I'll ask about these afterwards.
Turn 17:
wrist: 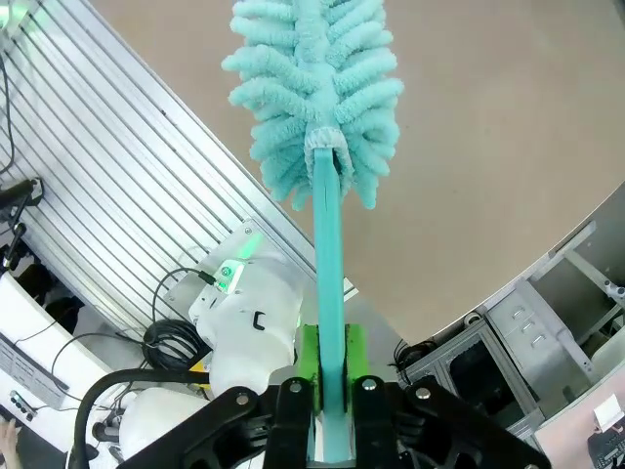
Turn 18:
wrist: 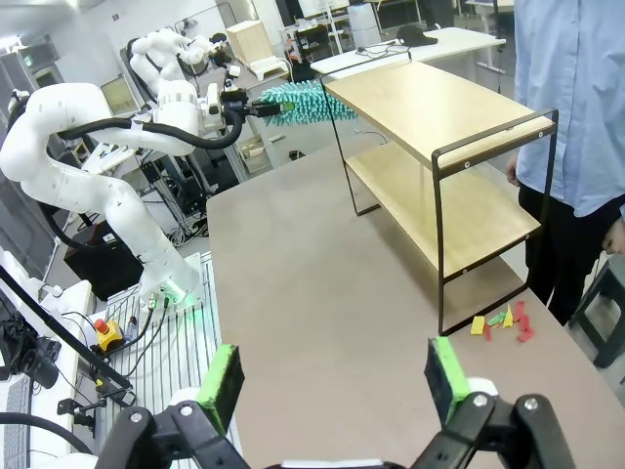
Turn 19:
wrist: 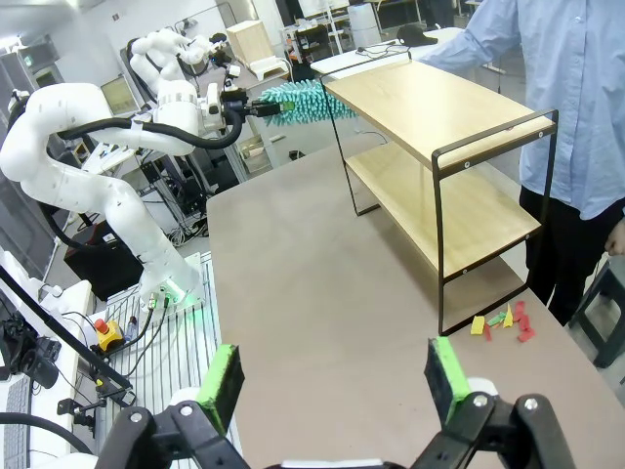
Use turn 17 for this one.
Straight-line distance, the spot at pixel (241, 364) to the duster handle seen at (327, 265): 33 cm.
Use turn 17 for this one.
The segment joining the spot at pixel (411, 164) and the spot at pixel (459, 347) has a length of 133 cm.
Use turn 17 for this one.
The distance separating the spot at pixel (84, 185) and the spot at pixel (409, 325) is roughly 60 cm.
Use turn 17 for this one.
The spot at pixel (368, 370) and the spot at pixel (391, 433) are 3 cm apart.
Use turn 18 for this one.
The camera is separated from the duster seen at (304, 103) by 85 cm.
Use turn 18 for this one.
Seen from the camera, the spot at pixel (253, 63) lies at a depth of 216 cm.
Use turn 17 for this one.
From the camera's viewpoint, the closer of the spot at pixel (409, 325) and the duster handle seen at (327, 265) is the duster handle seen at (327, 265).
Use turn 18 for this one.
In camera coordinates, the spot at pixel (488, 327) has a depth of 55 cm.
